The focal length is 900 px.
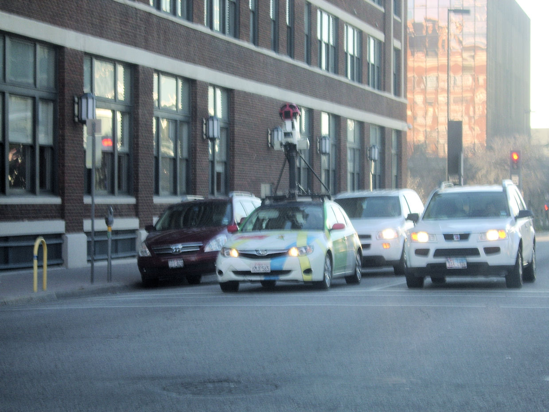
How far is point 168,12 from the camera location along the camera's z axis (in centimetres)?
2580

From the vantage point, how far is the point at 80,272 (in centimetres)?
1980

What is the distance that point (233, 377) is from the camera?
24.3 feet

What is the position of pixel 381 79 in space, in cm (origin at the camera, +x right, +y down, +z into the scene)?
(517, -609, 4341)

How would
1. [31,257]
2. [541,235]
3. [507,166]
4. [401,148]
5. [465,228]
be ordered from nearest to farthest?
[465,228], [31,257], [401,148], [541,235], [507,166]

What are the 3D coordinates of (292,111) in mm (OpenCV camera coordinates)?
(525, -2810, 26656)

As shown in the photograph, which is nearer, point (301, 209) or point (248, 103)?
point (301, 209)

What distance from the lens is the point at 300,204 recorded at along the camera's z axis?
53.2ft

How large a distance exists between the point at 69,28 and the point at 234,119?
8.72 metres

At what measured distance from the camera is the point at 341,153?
38.1 meters

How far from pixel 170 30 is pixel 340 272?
12280 millimetres

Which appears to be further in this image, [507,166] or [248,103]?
[507,166]

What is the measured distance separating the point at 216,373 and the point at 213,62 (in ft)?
69.5

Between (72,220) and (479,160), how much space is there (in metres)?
62.2

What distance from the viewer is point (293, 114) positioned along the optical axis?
27.1 m

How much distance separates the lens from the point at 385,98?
142 feet

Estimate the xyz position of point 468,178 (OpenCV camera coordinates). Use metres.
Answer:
(17.10, -2.39, 79.44)

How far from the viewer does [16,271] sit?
19.6 metres

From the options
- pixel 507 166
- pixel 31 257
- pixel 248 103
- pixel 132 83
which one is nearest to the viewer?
pixel 31 257

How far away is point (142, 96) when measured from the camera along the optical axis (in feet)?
79.5

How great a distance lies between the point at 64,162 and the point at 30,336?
11.9m

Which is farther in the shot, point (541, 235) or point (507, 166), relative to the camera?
point (507, 166)

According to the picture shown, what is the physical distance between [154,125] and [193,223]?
25.3 feet
